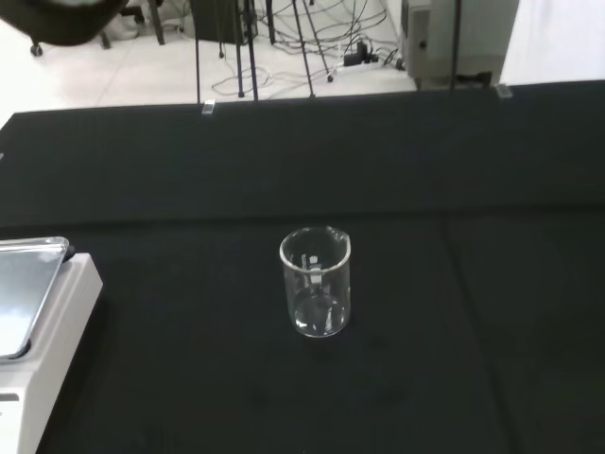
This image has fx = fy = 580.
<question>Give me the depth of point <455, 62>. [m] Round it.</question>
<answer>2.15</answer>
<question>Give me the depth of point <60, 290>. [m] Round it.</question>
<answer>0.57</answer>
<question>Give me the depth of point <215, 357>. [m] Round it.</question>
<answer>0.57</answer>
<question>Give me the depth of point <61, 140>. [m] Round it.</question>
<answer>0.91</answer>
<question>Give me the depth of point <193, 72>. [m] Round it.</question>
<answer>2.82</answer>
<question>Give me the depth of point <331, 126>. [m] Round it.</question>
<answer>0.92</answer>
